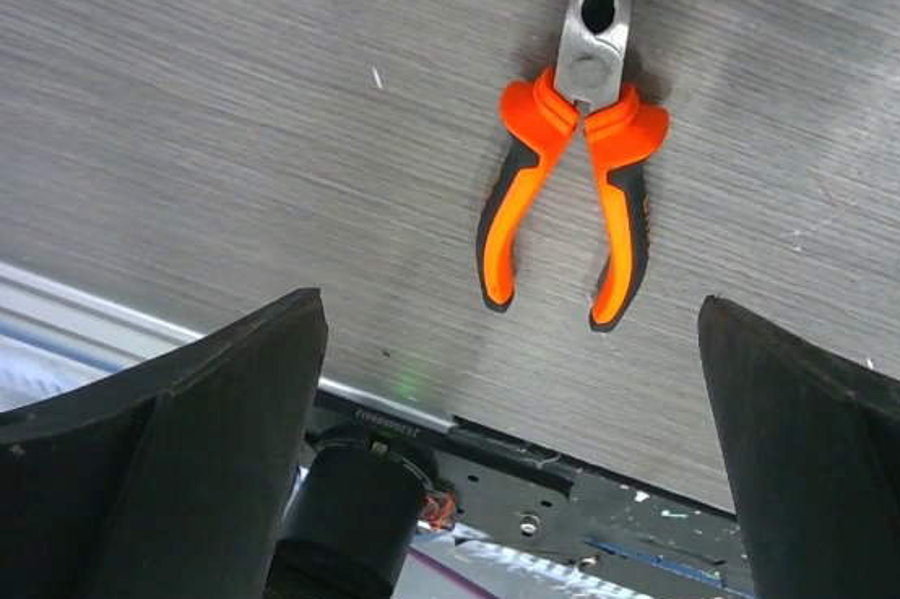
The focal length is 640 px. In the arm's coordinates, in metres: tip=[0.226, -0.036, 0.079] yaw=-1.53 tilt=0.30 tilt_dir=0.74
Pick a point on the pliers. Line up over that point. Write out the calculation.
Pliers: pixel (540, 109)
Where the gripper would land: (546, 186)
Offset right in the image ≈ -0.002 m
Offset up in the image ≈ 0.026 m
Image right, in the arm's axes = (cos(yaw), sin(yaw)) = (cos(-1.53), sin(-1.53)) = (0.041, -0.999)
Image up, in the arm's axes = (-sin(yaw), cos(yaw)) = (0.999, 0.041)
Move = offset right × image right + offset up × image up = -0.002 × (0.041, -0.999) + 0.026 × (0.999, 0.041) = (0.026, 0.003) m
Target = tip + move = (0.226, -0.036) + (0.026, 0.003) = (0.252, -0.033) m
Length of the move = √(0.026² + 0.003²) = 0.026 m
Lined up before moving (within 0.02 m)? 0.026 ≥ 0.02, so no
